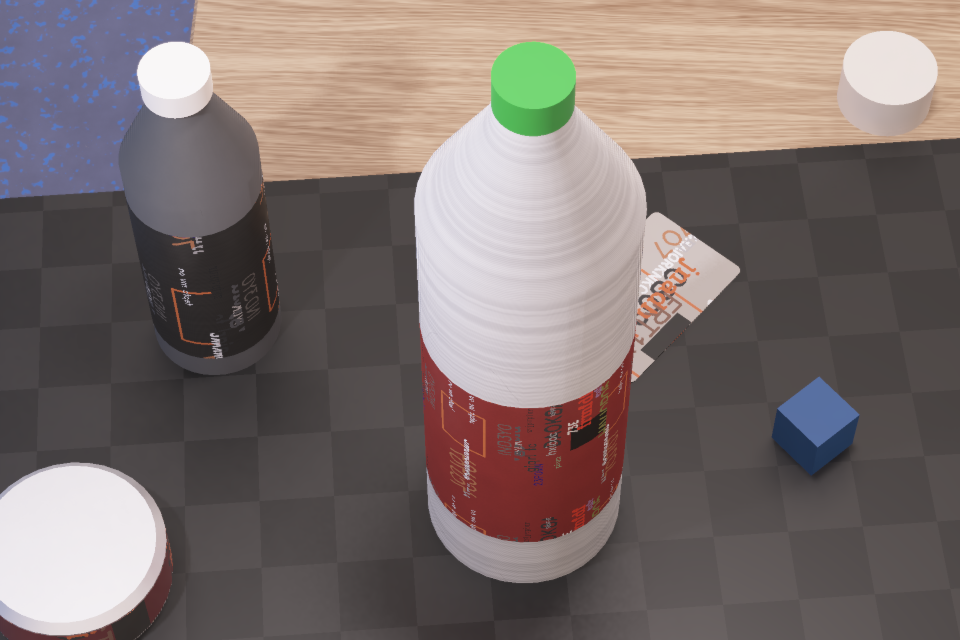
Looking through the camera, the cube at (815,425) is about 110.7 centimetres away.
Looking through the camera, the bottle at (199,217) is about 104.5 centimetres away.
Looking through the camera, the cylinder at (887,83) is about 121.4 centimetres away.
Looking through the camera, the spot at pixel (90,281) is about 118.3 centimetres away.
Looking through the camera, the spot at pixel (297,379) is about 115.2 centimetres away.
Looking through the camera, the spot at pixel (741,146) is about 122.6 centimetres away.
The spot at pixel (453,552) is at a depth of 109.9 centimetres.
